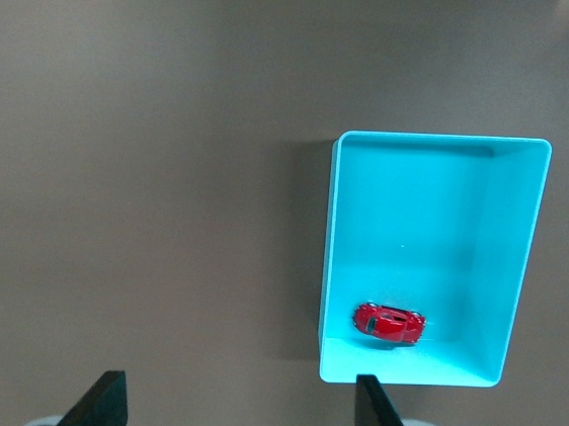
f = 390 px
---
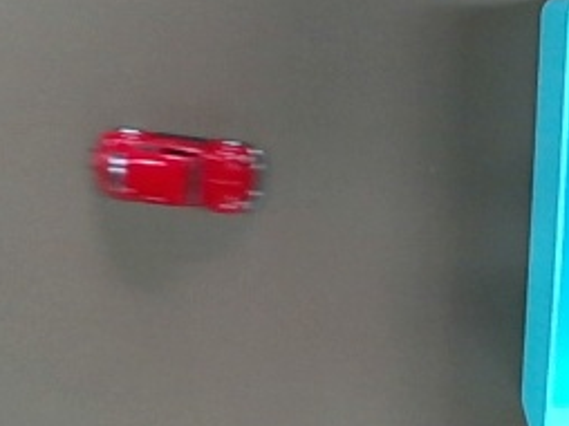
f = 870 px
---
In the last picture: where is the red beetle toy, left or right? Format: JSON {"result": "left"}
